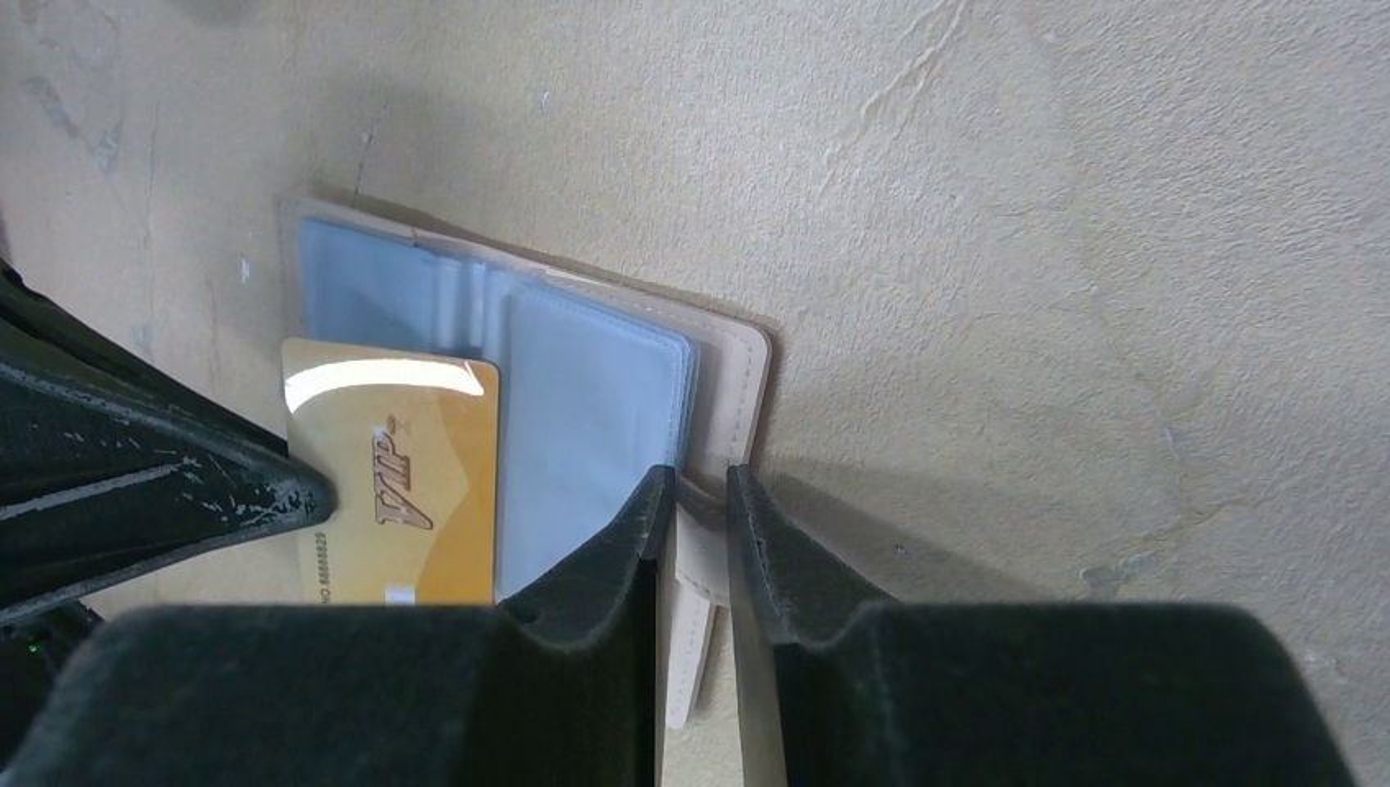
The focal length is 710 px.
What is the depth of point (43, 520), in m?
0.153
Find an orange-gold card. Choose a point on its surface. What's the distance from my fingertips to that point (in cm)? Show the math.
Where the fingertips would meet: pixel (700, 478), depth: about 15.0 cm
Orange-gold card: pixel (392, 410), depth: about 17.7 cm
Forward = object depth - fingertip depth = 17.7 - 15.0 = 2.7 cm
Right of the fingertips: about -7.7 cm
Down from the fingertips: about -1.4 cm
Distance = sqrt(forward^2 + right^2 + down^2) = sqrt(2.7^2 + (-7.7)^2 + (-1.4)^2) = 8.3 cm
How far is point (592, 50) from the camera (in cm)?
15.1
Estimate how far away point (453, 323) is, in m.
0.180
